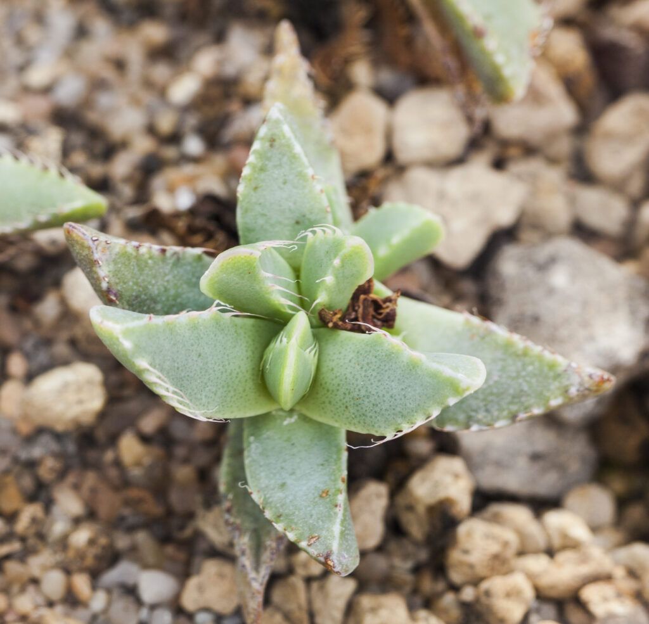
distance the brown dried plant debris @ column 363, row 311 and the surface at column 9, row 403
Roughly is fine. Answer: 6 centimetres
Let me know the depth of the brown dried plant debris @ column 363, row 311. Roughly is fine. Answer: 11 centimetres
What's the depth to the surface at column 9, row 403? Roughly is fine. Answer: 14 centimetres
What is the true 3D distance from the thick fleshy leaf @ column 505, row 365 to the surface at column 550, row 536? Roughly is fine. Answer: 3 centimetres
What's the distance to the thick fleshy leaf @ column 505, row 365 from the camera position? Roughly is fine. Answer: 12 centimetres
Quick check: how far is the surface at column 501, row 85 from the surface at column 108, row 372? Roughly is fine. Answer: 7 centimetres
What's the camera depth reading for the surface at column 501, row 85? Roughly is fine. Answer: 14 centimetres
